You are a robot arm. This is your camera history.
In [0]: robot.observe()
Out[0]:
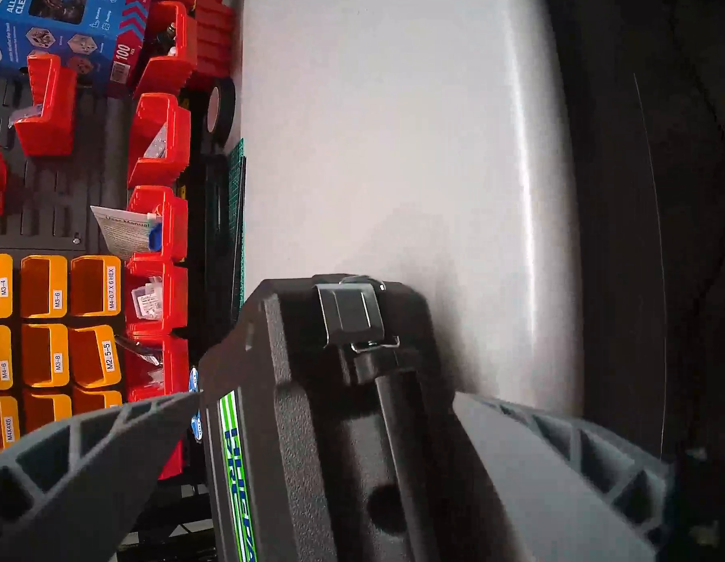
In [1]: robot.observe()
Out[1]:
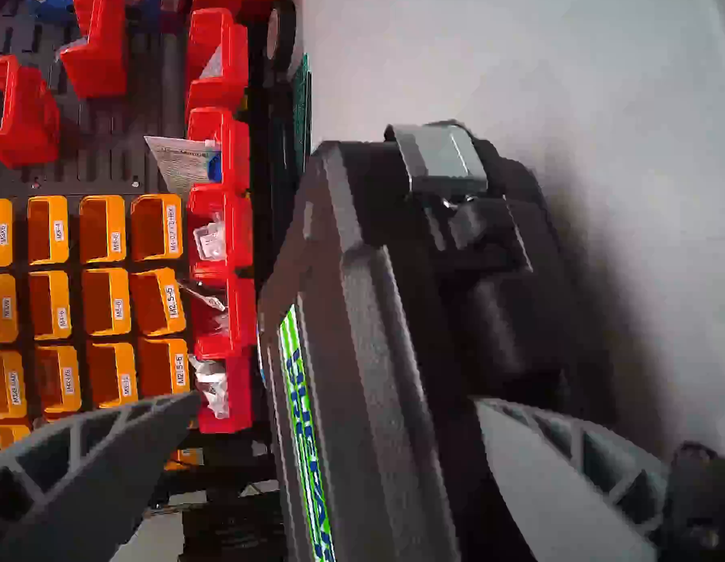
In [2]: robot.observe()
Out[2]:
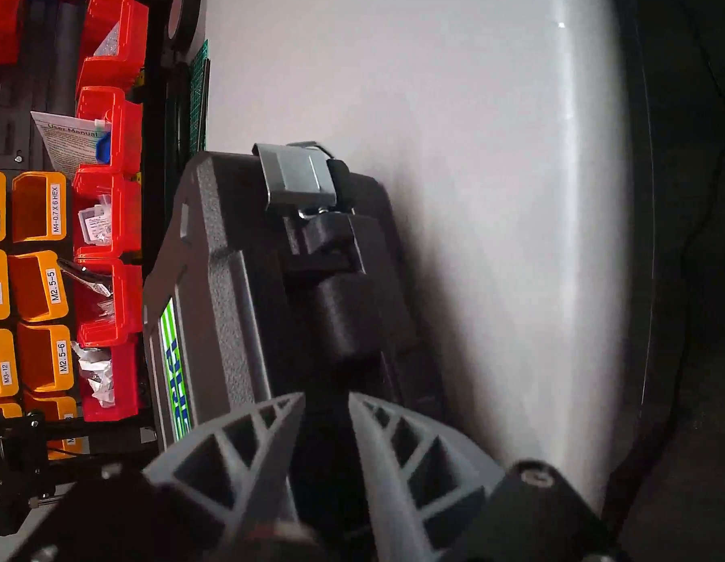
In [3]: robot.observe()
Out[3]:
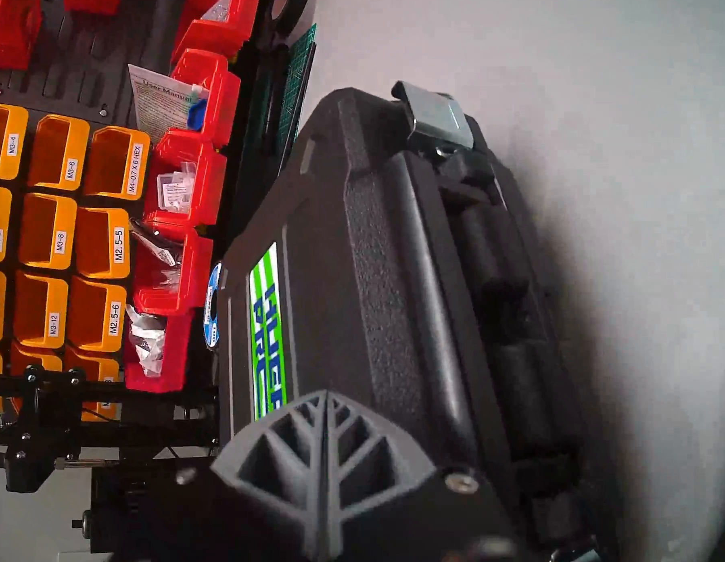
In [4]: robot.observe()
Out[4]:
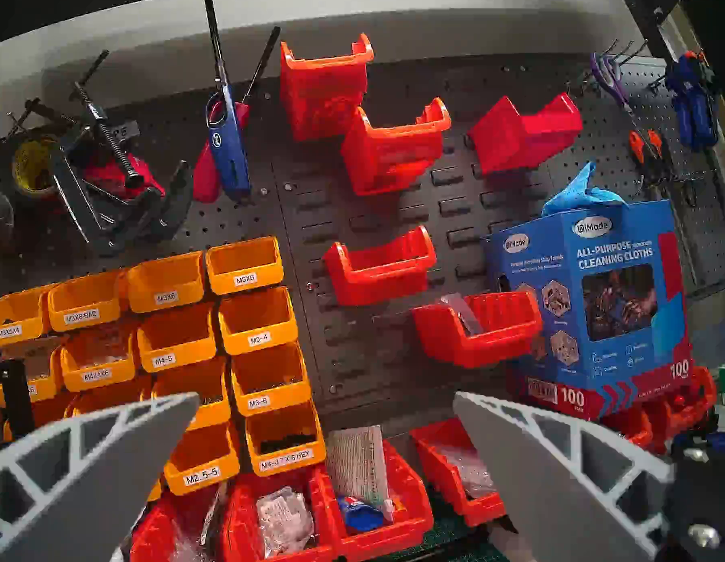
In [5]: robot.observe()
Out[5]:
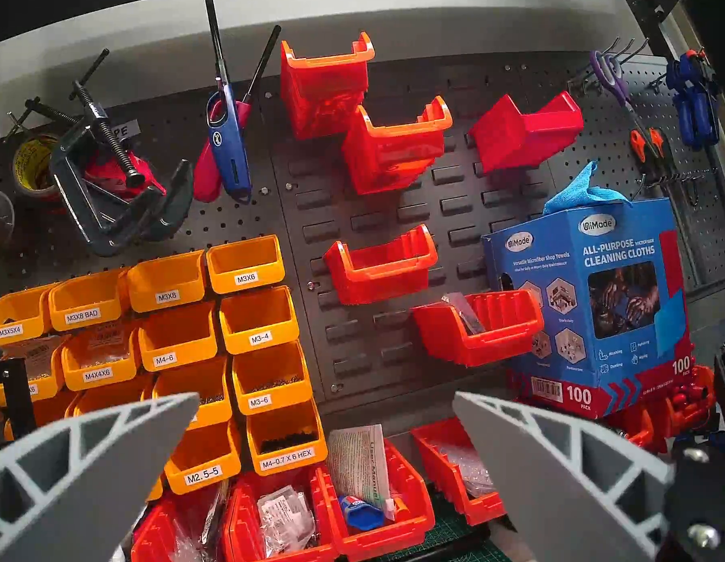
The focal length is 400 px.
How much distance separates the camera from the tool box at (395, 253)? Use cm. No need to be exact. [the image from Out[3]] 13 centimetres.
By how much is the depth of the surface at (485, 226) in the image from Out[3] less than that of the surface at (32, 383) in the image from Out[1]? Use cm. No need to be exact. 32 centimetres.
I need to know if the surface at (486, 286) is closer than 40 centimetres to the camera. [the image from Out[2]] Yep.
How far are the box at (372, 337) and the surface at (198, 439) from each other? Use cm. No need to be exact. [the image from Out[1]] 48 centimetres.
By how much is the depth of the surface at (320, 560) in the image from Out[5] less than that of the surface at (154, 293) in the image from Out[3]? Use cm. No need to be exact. 11 centimetres.
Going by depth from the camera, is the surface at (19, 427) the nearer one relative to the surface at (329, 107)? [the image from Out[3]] Nope.
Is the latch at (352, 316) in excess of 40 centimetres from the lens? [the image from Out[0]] Nope.
